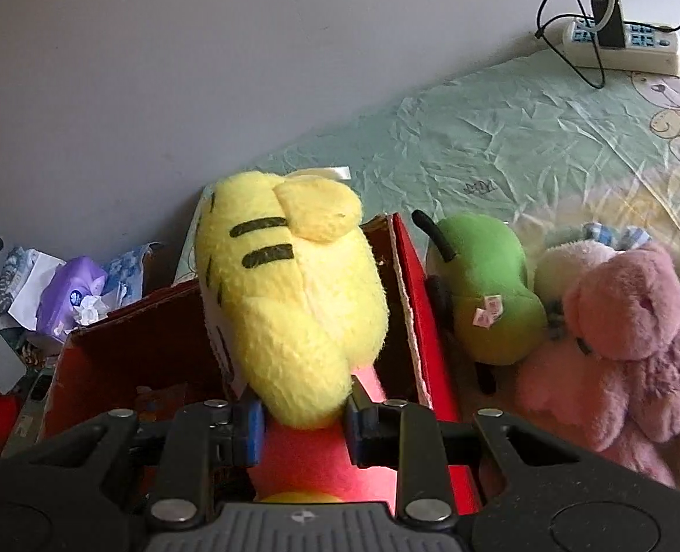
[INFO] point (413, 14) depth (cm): 47
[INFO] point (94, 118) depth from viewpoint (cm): 54
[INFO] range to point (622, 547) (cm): 4
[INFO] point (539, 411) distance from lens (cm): 24
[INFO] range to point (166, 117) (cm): 55
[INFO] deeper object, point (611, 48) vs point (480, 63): point (480, 63)
